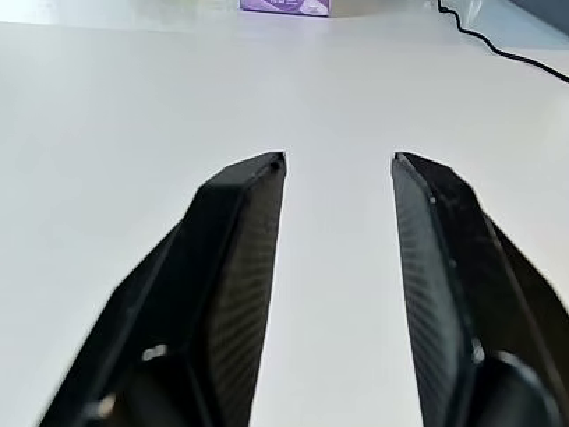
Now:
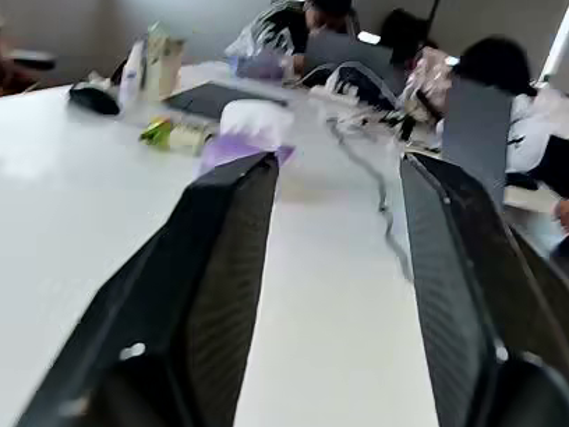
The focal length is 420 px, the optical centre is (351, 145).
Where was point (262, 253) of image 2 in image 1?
on the gripper
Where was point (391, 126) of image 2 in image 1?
out of view
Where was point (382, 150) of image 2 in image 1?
out of view
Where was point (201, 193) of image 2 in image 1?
on the gripper
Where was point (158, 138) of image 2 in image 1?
out of view
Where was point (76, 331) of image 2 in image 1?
on the gripper
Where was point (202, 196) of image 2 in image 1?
on the gripper
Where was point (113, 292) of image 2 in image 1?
on the gripper
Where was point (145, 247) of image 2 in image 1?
on the gripper
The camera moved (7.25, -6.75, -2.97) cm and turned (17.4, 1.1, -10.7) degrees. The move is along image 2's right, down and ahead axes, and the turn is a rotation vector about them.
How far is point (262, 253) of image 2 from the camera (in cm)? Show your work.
In image 1: it moves with the camera, so can't triangulate
Estimated depth ≈ 8.2 cm
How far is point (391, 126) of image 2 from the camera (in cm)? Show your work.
In image 1: out of view, so can't triangulate
Estimated depth ≈ 113.7 cm
